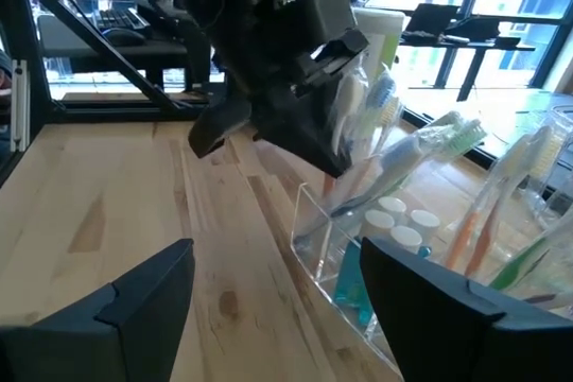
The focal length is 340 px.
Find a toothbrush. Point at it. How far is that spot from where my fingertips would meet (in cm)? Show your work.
Where the fingertips would meet: pixel (283, 249), depth ≈ 10.9 cm
Toothbrush: pixel (531, 159), depth ≈ 21.8 cm
Ahead = object depth - fingertip depth = 21.8 - 10.9 = 10.9 cm
Right of the fingertips ≈ 16.9 cm
Down from the fingertips ≈ -3.8 cm
Distance = √(ahead² + right² + down²) = √(10.9² + 16.9² + (-3.8)²) = 20.5 cm
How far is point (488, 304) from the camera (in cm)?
6.4
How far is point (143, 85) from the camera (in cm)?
61.4
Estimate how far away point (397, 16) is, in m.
0.538
